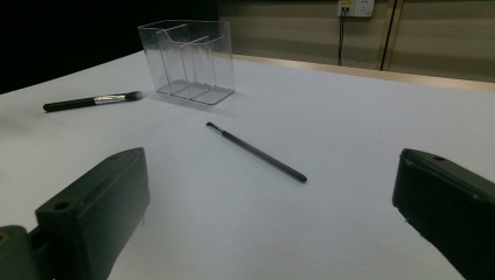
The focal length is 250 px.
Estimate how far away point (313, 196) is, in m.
0.20
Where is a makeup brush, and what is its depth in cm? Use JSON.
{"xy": [120, 97], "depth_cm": 38.9}
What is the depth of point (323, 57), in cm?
150.6
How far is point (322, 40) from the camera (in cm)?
145.6
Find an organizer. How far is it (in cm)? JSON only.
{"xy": [186, 44], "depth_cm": 32.1}
